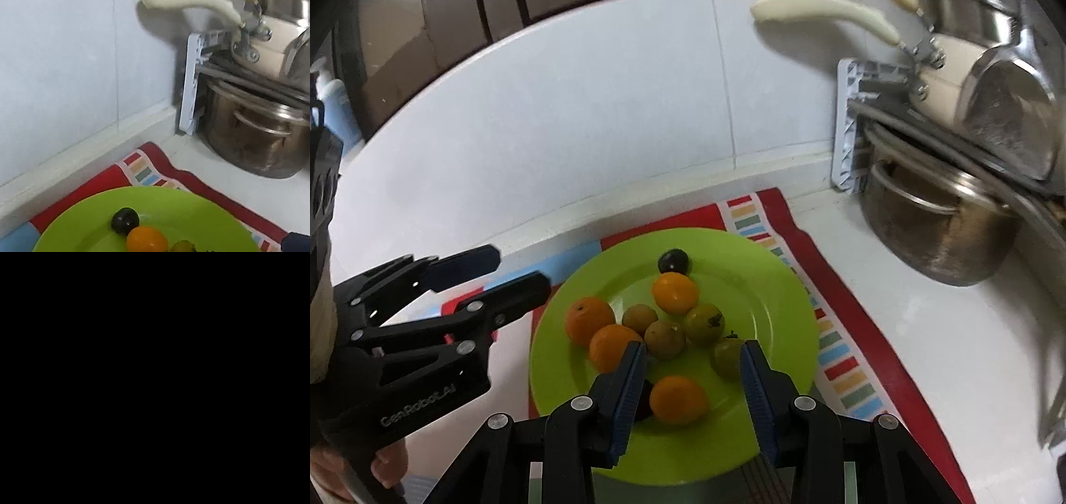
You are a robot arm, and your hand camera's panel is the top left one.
Comparing pixel (61, 227) and pixel (131, 108), the smaller distance from the camera belongs to pixel (61, 227).
Pixel (207, 0) and pixel (46, 110) are 22.5 centimeters apart.
Relative to the camera, the dark plum at (124, 220) sits at a depth of 24.1 centimeters.
The actual distance between pixel (131, 108) and the dark plum at (124, 220) is close to 16.1 centimeters.
The actual distance between pixel (303, 153) and pixel (61, 227) is close to 35.2 centimeters.
Seen from the camera, pixel (207, 0) lies at a depth of 30.0 centimeters.
Of pixel (303, 153) and pixel (46, 110), the one in front from the camera's view is pixel (46, 110).
Going straight from pixel (213, 85) to pixel (52, 121) covers 22.7 centimeters.
